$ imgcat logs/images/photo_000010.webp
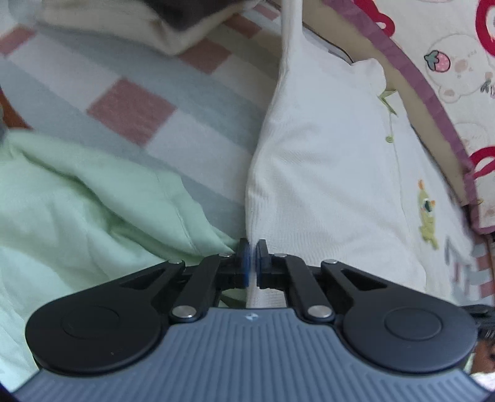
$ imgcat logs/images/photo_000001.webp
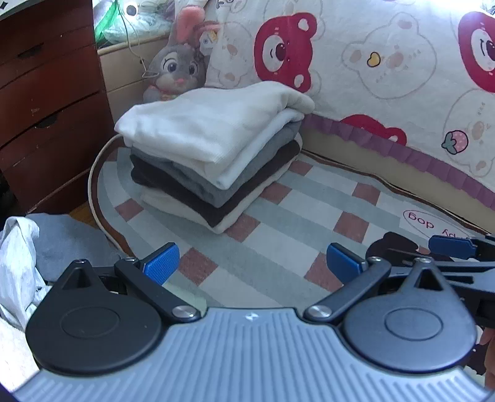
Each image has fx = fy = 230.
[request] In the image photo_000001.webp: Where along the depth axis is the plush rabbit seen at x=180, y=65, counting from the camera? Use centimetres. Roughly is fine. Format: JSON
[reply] {"estimate_cm": 66}
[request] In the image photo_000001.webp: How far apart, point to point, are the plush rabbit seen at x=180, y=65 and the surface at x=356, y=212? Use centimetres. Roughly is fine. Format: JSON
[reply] {"estimate_cm": 69}
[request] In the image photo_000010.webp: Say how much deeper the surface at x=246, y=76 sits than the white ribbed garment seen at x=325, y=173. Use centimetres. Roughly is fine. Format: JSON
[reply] {"estimate_cm": 3}
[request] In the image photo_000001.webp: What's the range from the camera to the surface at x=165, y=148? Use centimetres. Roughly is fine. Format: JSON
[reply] {"estimate_cm": 34}
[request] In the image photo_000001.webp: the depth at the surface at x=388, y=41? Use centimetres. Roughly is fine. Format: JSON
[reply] {"estimate_cm": 39}
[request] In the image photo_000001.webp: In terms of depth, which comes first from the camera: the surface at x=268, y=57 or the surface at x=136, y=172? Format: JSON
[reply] {"estimate": "surface at x=136, y=172"}
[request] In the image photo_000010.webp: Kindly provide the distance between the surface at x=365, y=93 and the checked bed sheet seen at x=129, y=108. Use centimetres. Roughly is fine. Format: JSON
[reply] {"estimate_cm": 40}
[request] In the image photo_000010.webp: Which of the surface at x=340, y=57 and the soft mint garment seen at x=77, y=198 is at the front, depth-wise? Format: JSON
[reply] {"estimate": "soft mint garment seen at x=77, y=198"}
